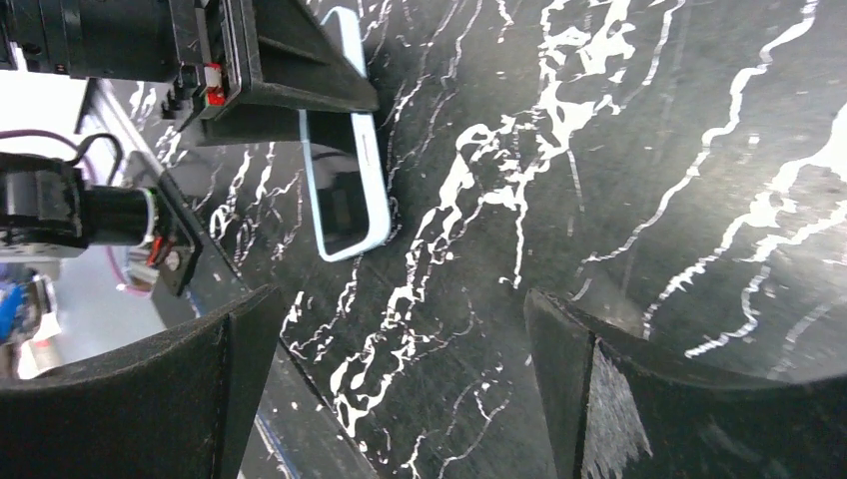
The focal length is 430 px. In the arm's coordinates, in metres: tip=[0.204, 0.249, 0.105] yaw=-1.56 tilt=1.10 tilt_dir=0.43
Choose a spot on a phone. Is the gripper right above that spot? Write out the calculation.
Phone: pixel (348, 195)
Going straight down, the gripper lands at: (518, 288)
Offset right in the image ≈ -0.097 m
Offset up in the image ≈ 0.057 m
Image right, in the arm's axes = (cos(yaw), sin(yaw)) = (cos(-1.56), sin(-1.56)) = (0.011, -1.000)
Image up, in the arm's axes = (-sin(yaw), cos(yaw)) = (1.000, 0.011)
Move = offset right × image right + offset up × image up = -0.097 × (0.011, -1.000) + 0.057 × (1.000, 0.011) = (0.056, 0.098) m
Goal = tip + move = (0.204, 0.249) + (0.056, 0.098) = (0.260, 0.347) m
Length of the move = √(0.056² + 0.098²) = 0.113 m
Lined up (within 0.02 m)? 0.113 ≥ 0.02, so no
